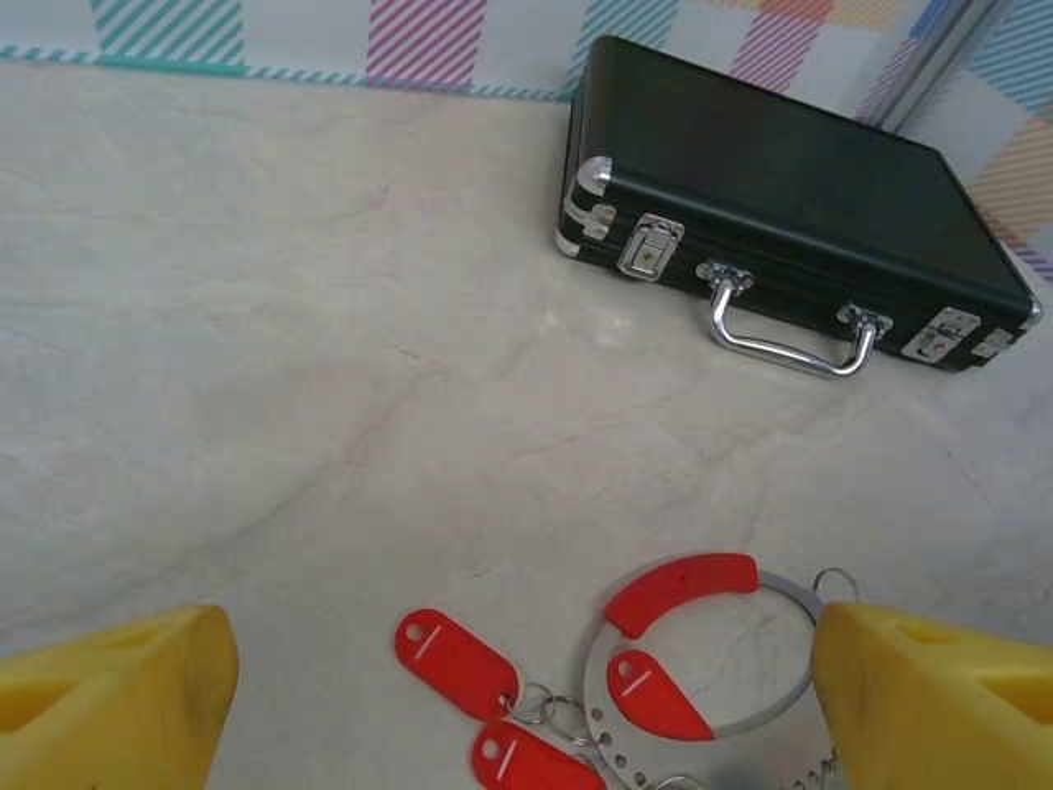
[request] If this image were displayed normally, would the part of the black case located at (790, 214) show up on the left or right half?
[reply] right
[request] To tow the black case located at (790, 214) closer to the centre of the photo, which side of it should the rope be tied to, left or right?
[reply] left
